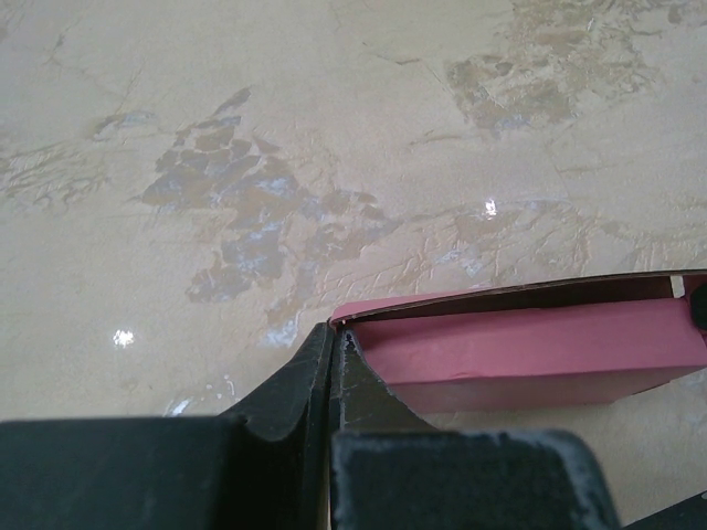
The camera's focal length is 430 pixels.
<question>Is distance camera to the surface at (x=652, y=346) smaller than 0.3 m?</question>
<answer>Yes</answer>
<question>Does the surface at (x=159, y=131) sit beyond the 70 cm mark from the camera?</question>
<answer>No</answer>
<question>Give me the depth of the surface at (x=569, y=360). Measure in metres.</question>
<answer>0.136 m</answer>
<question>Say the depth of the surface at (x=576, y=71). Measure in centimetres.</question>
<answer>30.5 cm</answer>
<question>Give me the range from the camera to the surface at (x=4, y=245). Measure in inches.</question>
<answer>10.9 in</answer>
